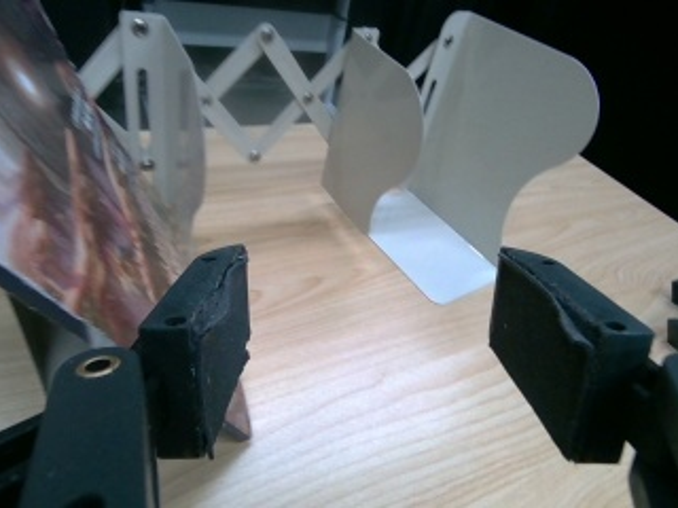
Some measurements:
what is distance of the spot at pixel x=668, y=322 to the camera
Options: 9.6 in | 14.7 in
14.7 in
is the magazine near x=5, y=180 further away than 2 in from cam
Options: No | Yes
Yes
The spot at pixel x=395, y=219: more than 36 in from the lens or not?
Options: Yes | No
No
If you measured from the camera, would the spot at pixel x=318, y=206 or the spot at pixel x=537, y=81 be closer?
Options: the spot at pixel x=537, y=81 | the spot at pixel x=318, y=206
the spot at pixel x=537, y=81
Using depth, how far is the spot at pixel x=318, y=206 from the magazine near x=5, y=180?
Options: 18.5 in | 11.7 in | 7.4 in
11.7 in
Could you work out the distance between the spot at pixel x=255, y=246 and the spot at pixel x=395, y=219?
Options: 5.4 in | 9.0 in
5.4 in
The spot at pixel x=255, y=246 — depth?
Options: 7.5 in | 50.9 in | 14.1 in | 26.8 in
14.1 in
